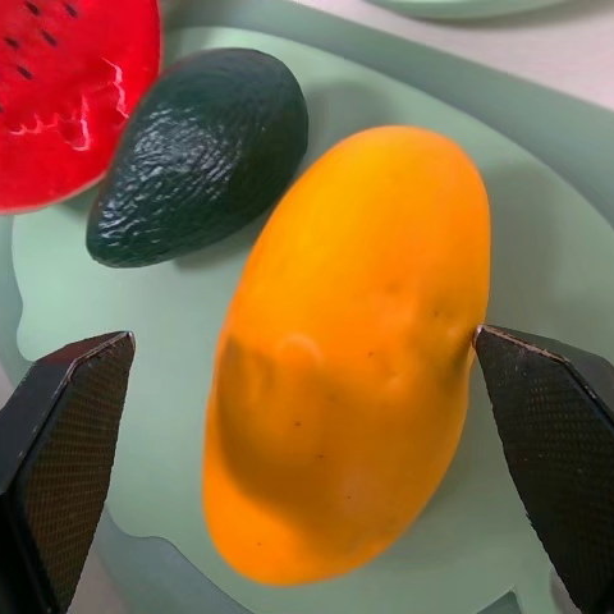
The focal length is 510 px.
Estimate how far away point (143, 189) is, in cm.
15.7
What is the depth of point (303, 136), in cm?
16.5
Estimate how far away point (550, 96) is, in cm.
15.3
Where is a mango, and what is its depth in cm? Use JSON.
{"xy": [352, 347], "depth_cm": 9.1}
